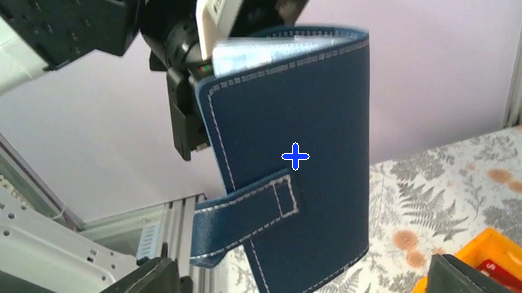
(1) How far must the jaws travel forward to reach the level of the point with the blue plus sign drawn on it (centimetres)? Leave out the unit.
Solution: 5.0
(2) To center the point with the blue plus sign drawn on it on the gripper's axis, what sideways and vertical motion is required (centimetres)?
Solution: left 0.5, then up 1.2
